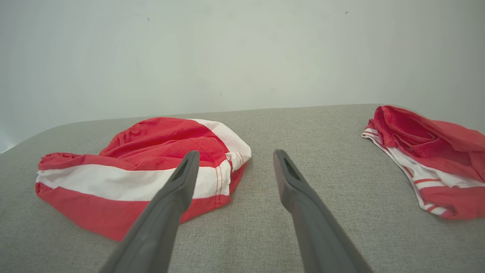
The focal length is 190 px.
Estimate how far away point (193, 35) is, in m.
0.569
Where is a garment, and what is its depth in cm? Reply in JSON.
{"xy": [144, 166], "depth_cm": 21.4}
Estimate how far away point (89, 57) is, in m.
0.627
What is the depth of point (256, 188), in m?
0.234
